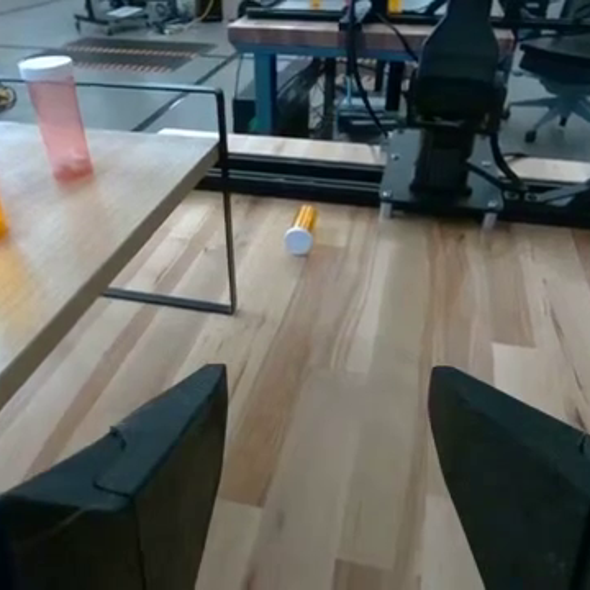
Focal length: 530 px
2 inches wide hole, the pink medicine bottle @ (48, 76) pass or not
Yes
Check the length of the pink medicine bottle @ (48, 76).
2.6 inches end to end.
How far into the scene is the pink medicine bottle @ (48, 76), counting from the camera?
Its depth is about 10.9 inches.
